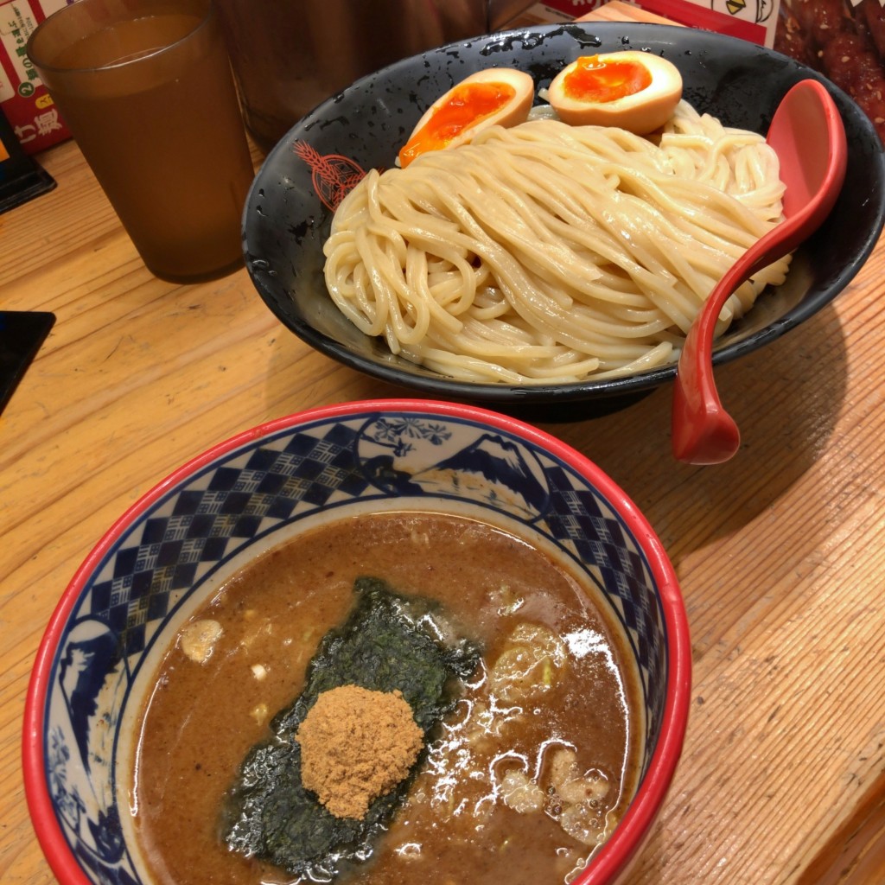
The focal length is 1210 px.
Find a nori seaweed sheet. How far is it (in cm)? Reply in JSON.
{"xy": [365, 663], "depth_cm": 31.2}
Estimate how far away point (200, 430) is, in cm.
41.5
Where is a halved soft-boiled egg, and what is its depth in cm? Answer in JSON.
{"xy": [617, 90], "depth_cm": 45.1}
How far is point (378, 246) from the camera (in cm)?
42.0
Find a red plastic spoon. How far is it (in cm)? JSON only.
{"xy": [805, 213], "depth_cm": 37.5}
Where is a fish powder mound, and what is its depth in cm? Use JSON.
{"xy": [358, 747], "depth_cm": 29.1}
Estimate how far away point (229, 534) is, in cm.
32.7
